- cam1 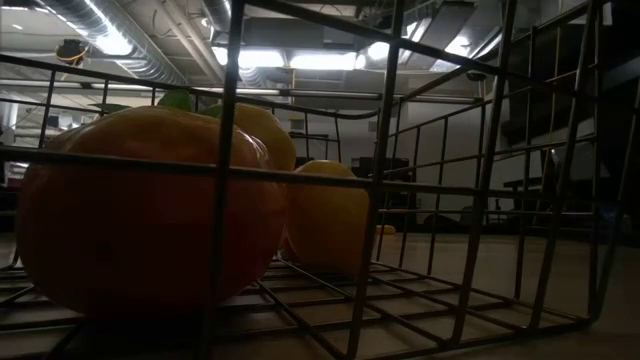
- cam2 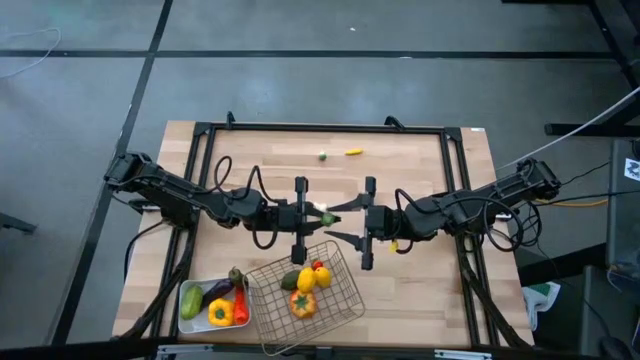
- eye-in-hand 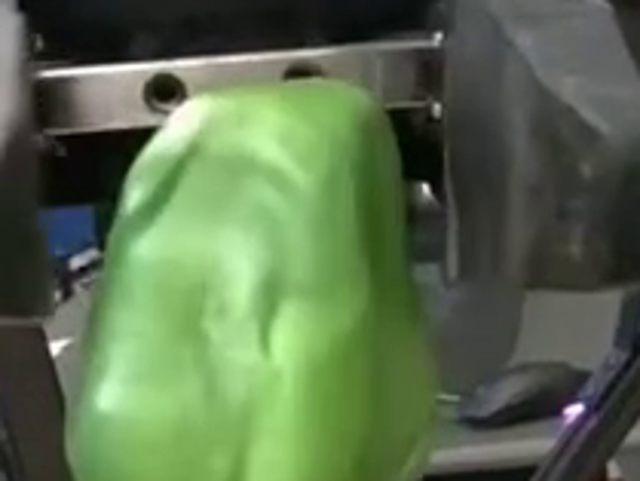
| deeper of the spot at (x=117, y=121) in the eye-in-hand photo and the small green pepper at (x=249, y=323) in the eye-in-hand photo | The spot at (x=117, y=121) in the eye-in-hand photo. |
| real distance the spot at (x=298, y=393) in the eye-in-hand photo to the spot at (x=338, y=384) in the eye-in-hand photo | 3 mm. |
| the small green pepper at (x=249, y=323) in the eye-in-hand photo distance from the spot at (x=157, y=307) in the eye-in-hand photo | 8 mm. |
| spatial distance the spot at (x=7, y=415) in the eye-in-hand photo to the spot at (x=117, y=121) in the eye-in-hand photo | 400 mm. |
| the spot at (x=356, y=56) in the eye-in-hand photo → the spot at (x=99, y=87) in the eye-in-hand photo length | 38 mm. |
